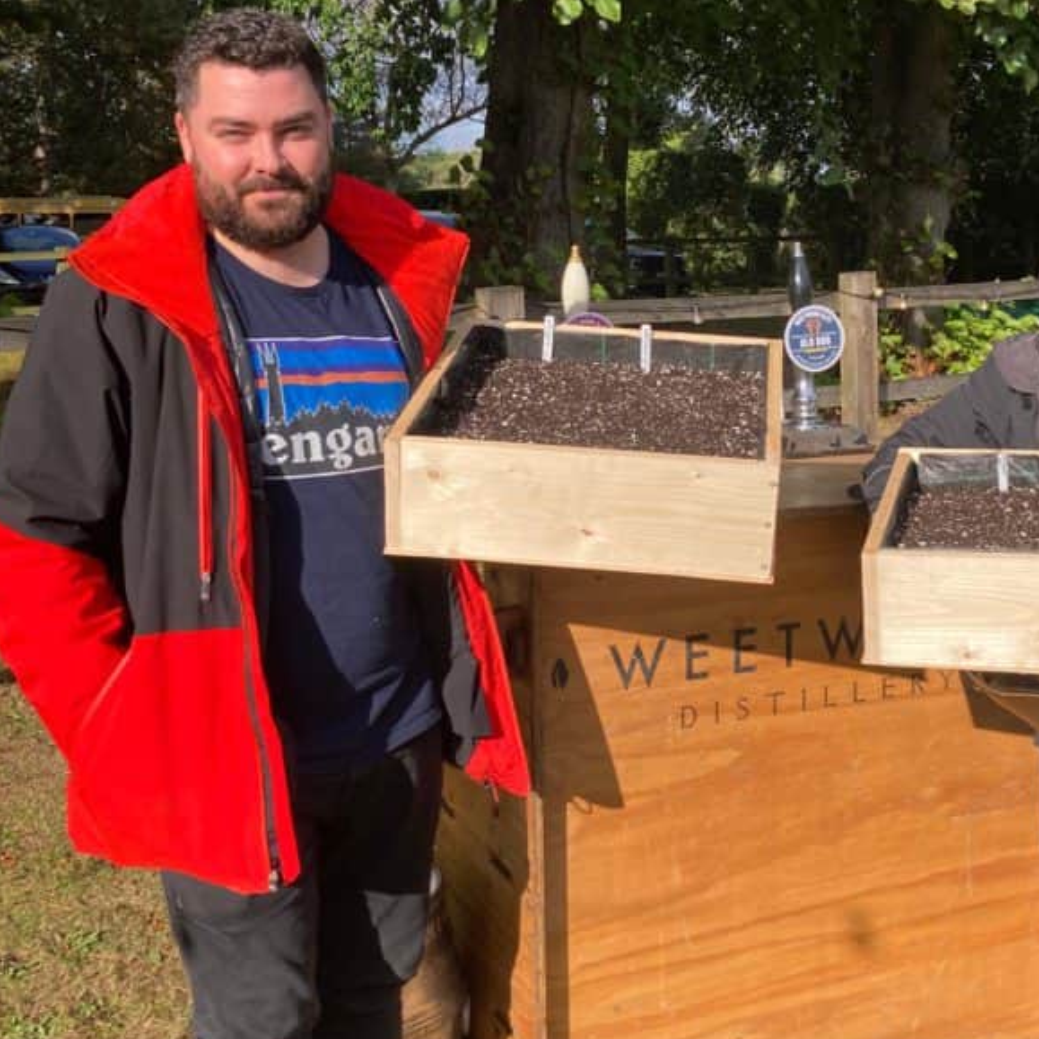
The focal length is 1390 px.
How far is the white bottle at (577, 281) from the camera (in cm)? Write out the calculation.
Edge pixels: (575, 244), (575, 317)
Actual size ≈ 16.8 cm
Size in pixels = 317 - 244 = 73 px
Distance = focal length × actual size / size in pixels = 1390 × 16.8 / 73 = 319.9 cm
